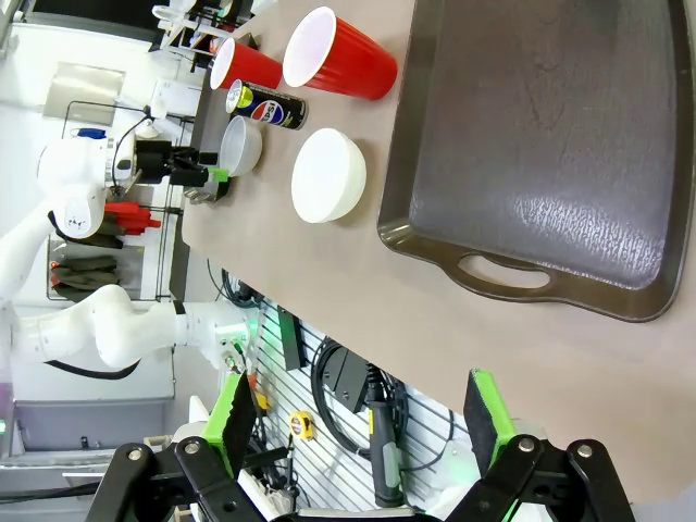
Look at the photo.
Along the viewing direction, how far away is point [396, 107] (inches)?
It's roughly 17 inches from the lens.
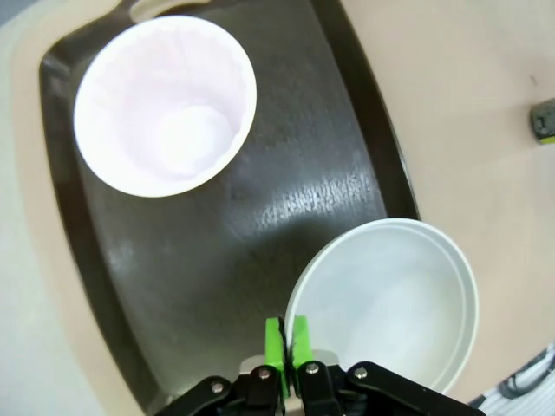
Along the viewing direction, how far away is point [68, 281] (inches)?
It's roughly 9 inches from the lens.
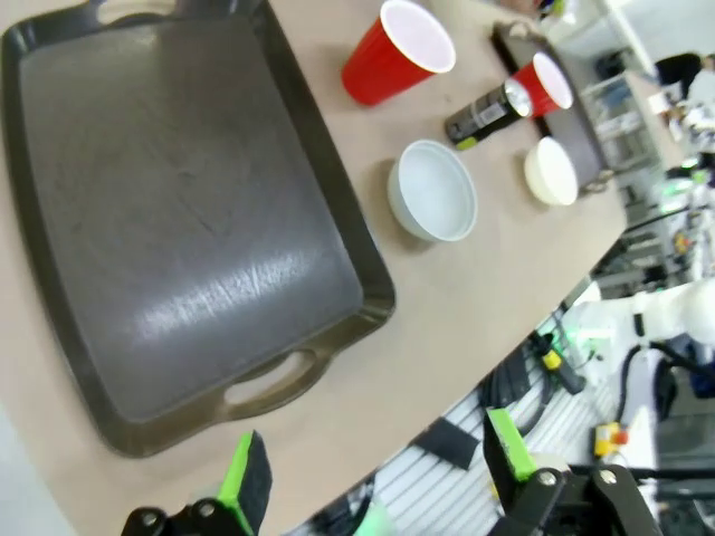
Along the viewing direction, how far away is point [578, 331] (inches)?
It's roughly 36 inches from the lens.
